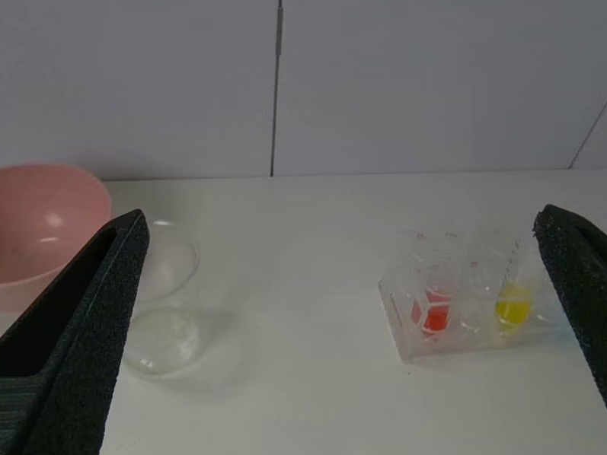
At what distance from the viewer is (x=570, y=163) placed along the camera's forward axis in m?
0.647

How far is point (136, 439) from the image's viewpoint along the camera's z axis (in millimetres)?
363

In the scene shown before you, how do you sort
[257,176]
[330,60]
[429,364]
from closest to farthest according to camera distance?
[429,364]
[330,60]
[257,176]

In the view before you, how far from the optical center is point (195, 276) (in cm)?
47.7

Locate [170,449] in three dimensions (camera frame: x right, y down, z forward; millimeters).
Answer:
(-99, 165, 360)

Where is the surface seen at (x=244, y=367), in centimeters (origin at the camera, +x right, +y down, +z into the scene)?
(-5.0, 11.8, 41.3)

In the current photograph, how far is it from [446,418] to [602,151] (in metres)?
0.449

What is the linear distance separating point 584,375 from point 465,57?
330mm

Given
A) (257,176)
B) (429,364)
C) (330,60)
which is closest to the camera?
(429,364)

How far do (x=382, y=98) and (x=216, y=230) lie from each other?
22.8 centimetres

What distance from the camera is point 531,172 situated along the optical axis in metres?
0.637

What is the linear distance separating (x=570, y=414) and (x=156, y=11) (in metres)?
0.495

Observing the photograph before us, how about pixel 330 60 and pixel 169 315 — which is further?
pixel 330 60

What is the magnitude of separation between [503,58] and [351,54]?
6.56 inches

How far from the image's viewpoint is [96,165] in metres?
0.543

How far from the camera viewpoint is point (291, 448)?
0.367 meters

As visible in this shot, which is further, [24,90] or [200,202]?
[200,202]

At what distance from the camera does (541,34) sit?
506 millimetres

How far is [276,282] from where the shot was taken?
47.8 centimetres

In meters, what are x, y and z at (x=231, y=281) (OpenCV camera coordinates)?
(-0.069, 0.053, 0.476)

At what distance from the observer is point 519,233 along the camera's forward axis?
0.552m

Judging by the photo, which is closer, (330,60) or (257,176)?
(330,60)

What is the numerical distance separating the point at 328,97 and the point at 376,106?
0.056 meters
